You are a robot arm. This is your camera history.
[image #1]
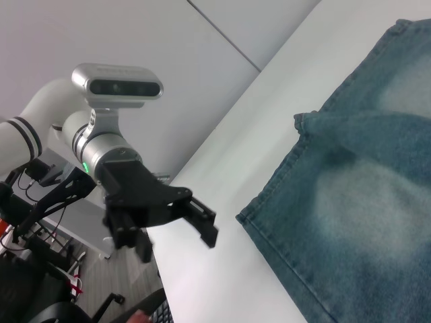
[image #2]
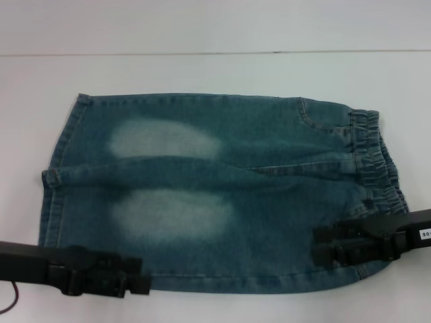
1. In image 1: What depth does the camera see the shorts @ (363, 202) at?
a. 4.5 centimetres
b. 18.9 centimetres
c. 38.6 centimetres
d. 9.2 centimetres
c
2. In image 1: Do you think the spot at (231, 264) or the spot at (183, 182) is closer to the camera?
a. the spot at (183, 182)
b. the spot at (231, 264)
b
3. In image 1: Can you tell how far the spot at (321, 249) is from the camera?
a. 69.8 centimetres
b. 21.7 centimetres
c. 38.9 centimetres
c
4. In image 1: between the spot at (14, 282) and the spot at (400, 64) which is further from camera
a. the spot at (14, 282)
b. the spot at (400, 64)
a
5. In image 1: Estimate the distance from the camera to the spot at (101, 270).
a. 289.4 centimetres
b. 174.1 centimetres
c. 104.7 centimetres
a
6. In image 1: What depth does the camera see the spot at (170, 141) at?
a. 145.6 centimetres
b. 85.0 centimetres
b
